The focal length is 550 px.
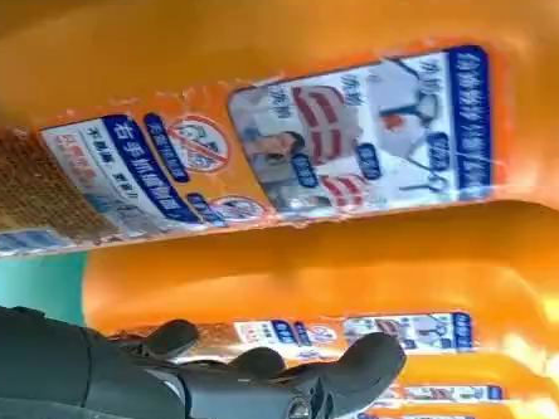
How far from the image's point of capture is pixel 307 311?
23.0 centimetres

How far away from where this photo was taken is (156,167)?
5.19 inches

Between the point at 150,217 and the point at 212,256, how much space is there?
93 mm

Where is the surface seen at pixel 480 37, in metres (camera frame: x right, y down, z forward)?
(0.038, -0.033, 0.106)

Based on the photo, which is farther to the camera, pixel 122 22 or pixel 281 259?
pixel 281 259

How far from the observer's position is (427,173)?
127mm

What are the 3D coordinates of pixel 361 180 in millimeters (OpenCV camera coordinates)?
(19, -7, 130)

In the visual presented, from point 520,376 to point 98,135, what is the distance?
0.805ft

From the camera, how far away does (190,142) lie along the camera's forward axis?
12.6 cm

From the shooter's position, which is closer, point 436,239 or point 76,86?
point 76,86

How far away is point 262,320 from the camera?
236mm

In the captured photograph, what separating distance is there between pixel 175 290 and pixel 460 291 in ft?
0.39

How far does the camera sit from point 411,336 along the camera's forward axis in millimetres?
228

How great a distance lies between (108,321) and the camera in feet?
0.83

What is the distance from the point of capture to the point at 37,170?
0.449 ft

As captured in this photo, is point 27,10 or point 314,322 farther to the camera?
point 314,322

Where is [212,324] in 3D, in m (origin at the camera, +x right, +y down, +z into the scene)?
(-0.031, 0.052, 0.243)

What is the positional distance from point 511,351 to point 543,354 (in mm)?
13

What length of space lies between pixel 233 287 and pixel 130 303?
0.167 feet

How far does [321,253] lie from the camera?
226 millimetres

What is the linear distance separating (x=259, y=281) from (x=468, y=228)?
0.09 m
